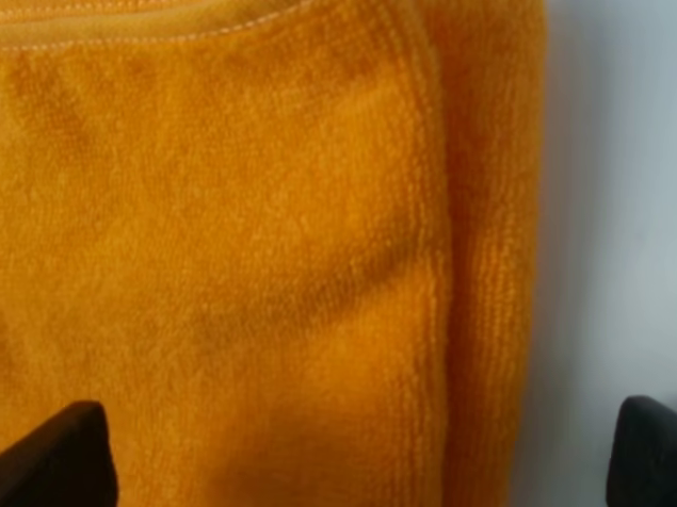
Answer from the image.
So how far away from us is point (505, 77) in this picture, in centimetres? Approx. 10.8 cm
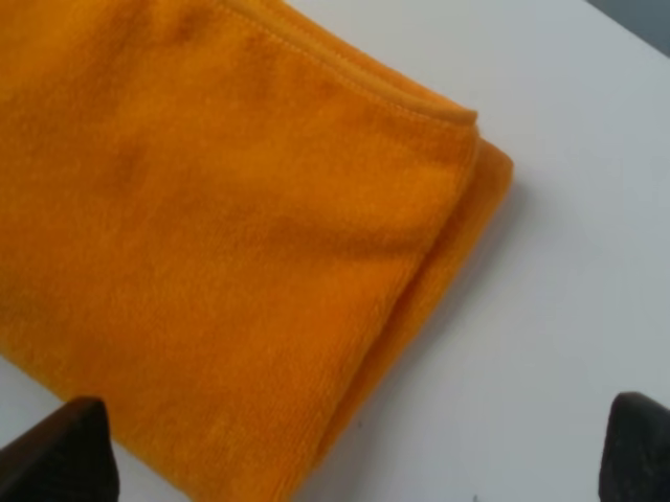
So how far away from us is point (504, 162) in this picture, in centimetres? Approx. 22.7 cm
